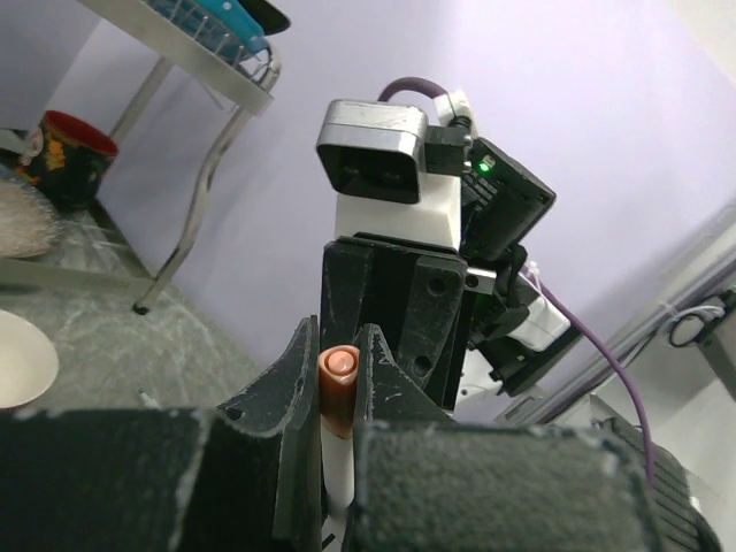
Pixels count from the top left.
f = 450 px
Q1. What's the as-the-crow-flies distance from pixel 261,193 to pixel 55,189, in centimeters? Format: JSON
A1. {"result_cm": 30.0}

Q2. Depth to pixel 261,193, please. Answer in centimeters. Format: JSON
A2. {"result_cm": 78.3}

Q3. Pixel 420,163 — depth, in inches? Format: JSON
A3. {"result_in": 6.9}

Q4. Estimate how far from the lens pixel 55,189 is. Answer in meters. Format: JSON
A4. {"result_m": 0.630}

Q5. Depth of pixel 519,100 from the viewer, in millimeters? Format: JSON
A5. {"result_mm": 710}

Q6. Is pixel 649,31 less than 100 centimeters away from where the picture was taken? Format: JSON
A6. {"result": true}

